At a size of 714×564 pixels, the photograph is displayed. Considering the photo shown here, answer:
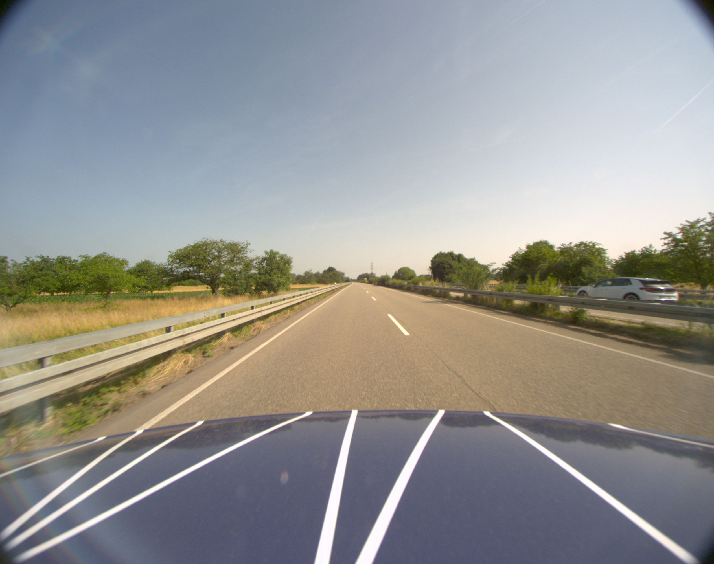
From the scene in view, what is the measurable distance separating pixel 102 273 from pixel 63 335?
1632cm

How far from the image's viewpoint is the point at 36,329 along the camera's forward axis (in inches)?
373

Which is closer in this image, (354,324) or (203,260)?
(354,324)

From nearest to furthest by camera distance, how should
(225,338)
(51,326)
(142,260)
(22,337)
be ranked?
1. (225,338)
2. (22,337)
3. (51,326)
4. (142,260)

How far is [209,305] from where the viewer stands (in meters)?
21.7

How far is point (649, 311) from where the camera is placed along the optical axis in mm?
5982

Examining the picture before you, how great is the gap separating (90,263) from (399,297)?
28.3 meters

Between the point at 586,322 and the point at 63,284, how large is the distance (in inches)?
1362

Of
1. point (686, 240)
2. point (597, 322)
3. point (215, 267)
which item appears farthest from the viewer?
point (215, 267)

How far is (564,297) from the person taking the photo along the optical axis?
9.45 metres

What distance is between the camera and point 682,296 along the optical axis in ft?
37.2

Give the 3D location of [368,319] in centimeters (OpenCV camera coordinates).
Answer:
(48, 156, 1070)

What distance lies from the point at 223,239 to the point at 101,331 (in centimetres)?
2641

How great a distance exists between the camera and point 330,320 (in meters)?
10.7

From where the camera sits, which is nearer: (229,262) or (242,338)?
(242,338)

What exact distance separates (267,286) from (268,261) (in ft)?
16.2

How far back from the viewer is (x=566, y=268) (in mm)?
32568

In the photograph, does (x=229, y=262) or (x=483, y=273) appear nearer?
(x=483, y=273)

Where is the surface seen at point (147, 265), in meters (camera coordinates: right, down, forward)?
(-47.43, -3.70, 57.81)

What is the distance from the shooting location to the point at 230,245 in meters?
36.0

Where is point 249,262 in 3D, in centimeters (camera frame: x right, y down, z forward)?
(-1595, -285, 3772)

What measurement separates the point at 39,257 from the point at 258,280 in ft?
161

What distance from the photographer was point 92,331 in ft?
38.2
